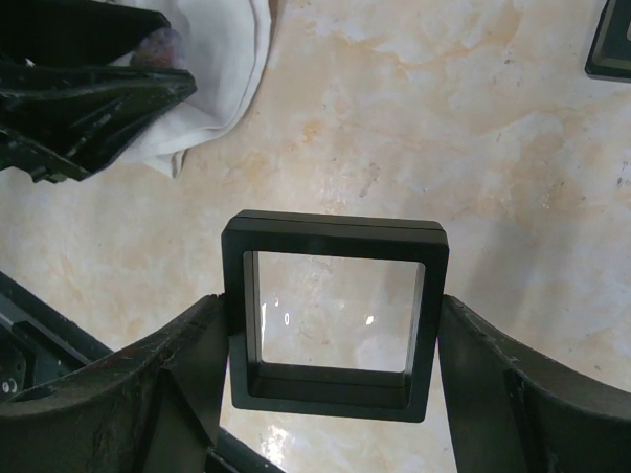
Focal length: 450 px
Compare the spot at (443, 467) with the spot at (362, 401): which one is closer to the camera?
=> The spot at (362, 401)
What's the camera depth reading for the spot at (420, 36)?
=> 0.226 m
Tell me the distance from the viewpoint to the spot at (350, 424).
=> 0.258 m
